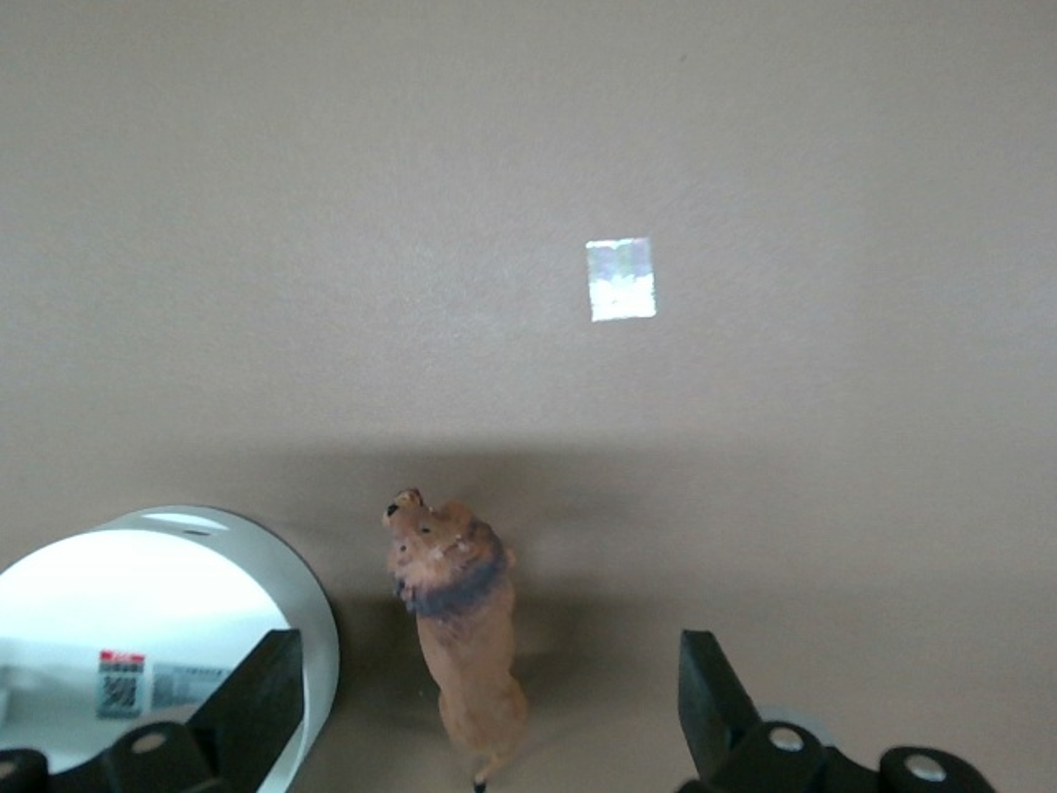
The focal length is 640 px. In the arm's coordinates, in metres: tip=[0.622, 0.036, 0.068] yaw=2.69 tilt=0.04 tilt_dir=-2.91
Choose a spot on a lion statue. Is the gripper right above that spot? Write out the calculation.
Lion statue: pixel (463, 636)
Going straight down, the gripper lands at: (496, 608)
Gap right in the image ≈ -0.010 m
Gap up in the image ≈ -0.007 m
Image right, in the arm's axes = (cos(yaw), sin(yaw)) = (cos(2.69), sin(2.69)) = (-0.900, 0.436)
Image up, in the arm's axes = (-sin(yaw), cos(yaw)) = (-0.436, -0.900)
Move = gap right * image right + gap up * image up = -0.010 * (-0.900, 0.436) + (-0.007) * (-0.436, -0.900) = (0.012, 0.002) m
Target = tip + move = (0.622, 0.036) + (0.012, 0.002) = (0.634, 0.038) m
Length of the move = sqrt(0.012^2 + 0.002^2) = 0.012 m
Lined up (within 0.02 m)? 0.012 < 0.02, so yes
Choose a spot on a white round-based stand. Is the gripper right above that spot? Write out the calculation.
White round-based stand: pixel (157, 643)
Going straight down, the gripper lands at: (496, 608)
Gap right in the image ≈ -0.115 m
Gap up in the image ≈ -0.019 m
Image right, in the arm's axes = (cos(yaw), sin(yaw)) = (cos(2.69), sin(2.69)) = (-0.900, 0.436)
Image up, in the arm's axes = (-sin(yaw), cos(yaw)) = (-0.436, -0.900)
Move = gap right * image right + gap up * image up = -0.115 * (-0.900, 0.436) + (-0.019) * (-0.436, -0.900) = (0.112, -0.033) m
Target = tip + move = (0.622, 0.036) + (0.112, -0.033) = (0.734, 0.003) m
Length of the move = sqrt(0.112^2 + (-0.033)^2) = 0.117 m
Lined up (within 0.02 m)? 0.117 >= 0.02, so no
